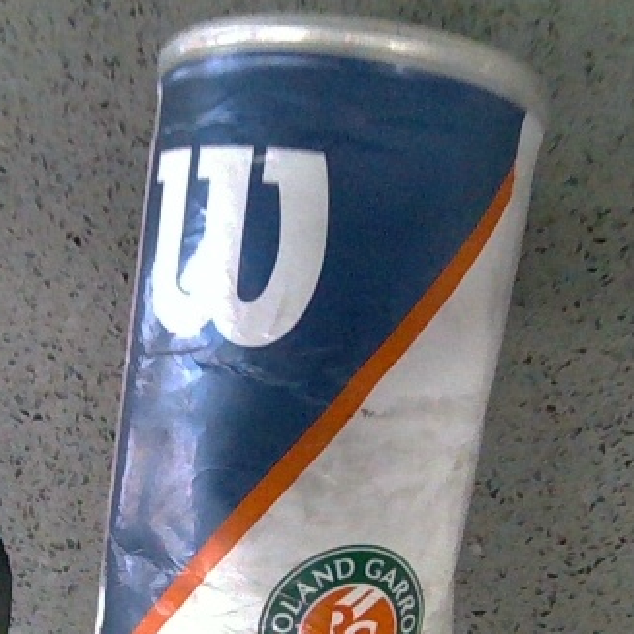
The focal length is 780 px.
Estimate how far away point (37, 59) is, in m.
0.20
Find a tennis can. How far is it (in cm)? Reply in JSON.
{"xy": [338, 187], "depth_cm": 11.1}
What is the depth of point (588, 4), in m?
0.17
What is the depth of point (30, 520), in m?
0.21
